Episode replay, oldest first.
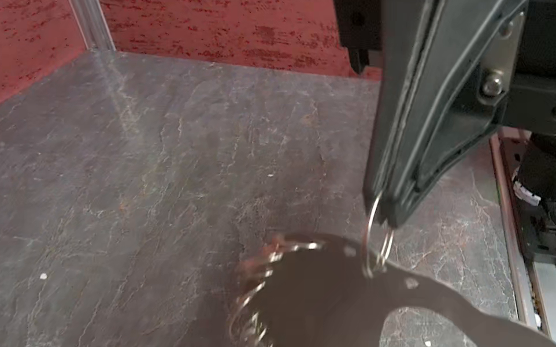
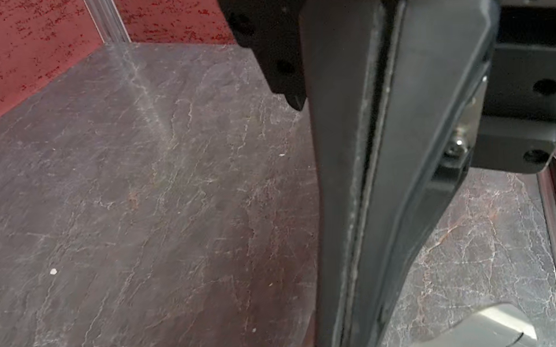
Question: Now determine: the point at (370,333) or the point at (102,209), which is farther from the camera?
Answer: The point at (102,209).

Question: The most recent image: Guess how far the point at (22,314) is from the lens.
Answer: 35.8 cm.

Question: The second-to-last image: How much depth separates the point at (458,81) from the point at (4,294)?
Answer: 28.6 cm.

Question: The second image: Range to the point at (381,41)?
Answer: 8.8 cm.

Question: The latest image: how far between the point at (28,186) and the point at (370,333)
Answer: 51.0 cm.

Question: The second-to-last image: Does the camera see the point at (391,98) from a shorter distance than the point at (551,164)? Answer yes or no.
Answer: Yes.

